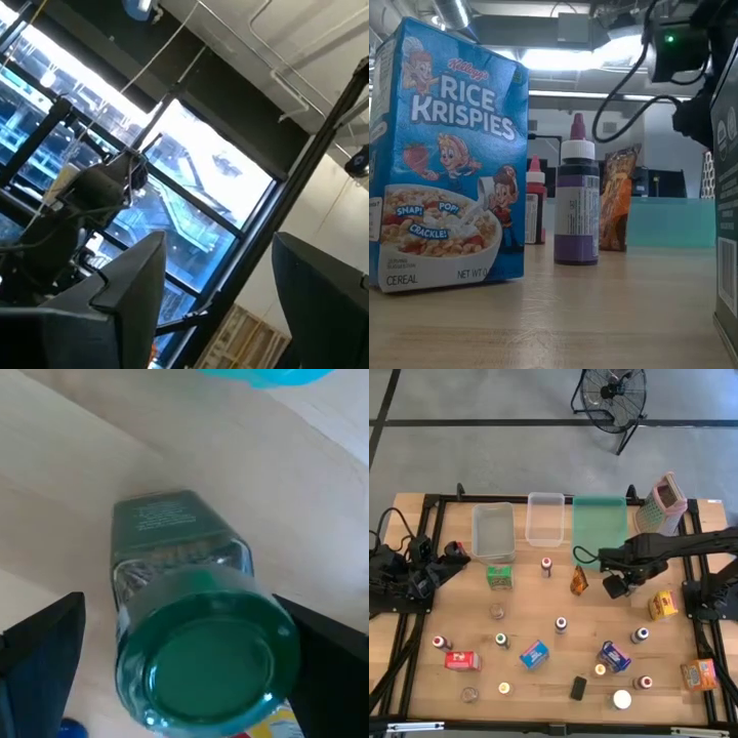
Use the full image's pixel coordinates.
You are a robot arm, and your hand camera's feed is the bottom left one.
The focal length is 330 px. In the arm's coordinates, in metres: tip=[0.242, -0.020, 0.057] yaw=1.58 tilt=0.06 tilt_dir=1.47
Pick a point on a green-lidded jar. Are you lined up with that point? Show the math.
Green-lidded jar: at (200, 624)
Going straight down, the gripper lands at: (177, 608)
Gap right in the picture: about -0.001 m
Gap up in the picture: about 0.015 m (measured parallel to the ground, though from here the point appears below the landing spot)
Picture right, in the arm's axes = (cos(yaw), sin(yaw)) = (cos(1.58), sin(1.58)) = (-0.009, 1.000)
Picture up, in the arm's axes = (-sin(yaw), cos(yaw)) = (-1.000, -0.009)
Move = gap right * picture right + gap up * picture up = -0.001 * (-0.009, 1.000) + 0.015 * (-1.000, -0.009) = (-0.015, -0.001) m
Goal = tip + move = (0.242, -0.020) + (-0.015, -0.001) = (0.227, -0.021) m
Length of the move = sqrt((-0.015)^2 + (-0.001)^2) = 0.015 m
Lined up (within 0.02 m)? 0.015 < 0.02, so yes
